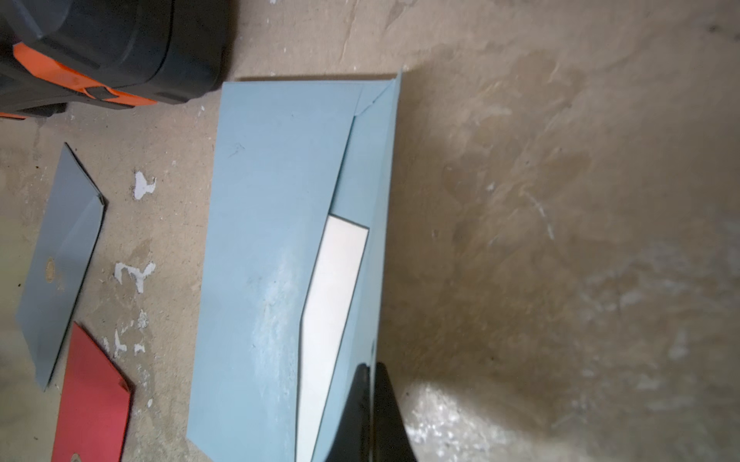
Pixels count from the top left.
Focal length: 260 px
To reach the envelope located at 289,316, the hand has to go left.
The approach depth from the fingertips to the envelope located at 289,316 is about 1.7 inches.
